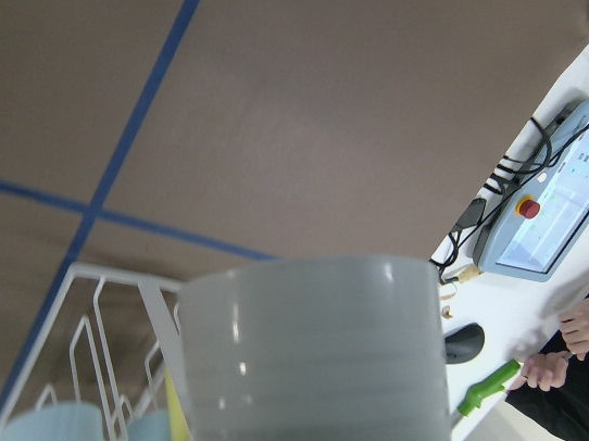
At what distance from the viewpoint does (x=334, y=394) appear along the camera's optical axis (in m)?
0.10

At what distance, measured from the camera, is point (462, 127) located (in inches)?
20.78

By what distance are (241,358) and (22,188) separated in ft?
1.04

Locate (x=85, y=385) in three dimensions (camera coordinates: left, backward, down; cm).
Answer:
(20.2, -47.9, 15.9)

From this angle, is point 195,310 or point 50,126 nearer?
point 195,310

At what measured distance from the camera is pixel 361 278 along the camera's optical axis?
0.347 ft

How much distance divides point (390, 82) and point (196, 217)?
213 millimetres

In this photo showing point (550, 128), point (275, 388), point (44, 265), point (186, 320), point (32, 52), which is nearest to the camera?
point (275, 388)

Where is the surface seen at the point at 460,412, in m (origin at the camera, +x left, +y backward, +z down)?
(-0.368, -1.132, 0.427)

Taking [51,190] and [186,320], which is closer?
[186,320]

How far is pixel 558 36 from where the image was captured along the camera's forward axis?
0.52 metres

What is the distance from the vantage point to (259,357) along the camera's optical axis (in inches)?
4.10

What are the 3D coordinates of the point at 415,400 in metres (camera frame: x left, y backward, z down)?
(-0.026, -0.108, 0.038)

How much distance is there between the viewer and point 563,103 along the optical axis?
742 mm

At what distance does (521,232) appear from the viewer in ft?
2.70

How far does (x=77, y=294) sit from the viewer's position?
42.1 cm

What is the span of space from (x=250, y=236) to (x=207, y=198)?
0.07 meters

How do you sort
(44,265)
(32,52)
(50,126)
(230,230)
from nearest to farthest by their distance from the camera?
(32,52) → (50,126) → (44,265) → (230,230)

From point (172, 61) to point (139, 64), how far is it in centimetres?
2.3

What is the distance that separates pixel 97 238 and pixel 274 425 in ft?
1.12

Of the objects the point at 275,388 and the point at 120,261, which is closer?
the point at 275,388

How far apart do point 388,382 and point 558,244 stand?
900 millimetres

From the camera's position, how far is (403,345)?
0.358ft
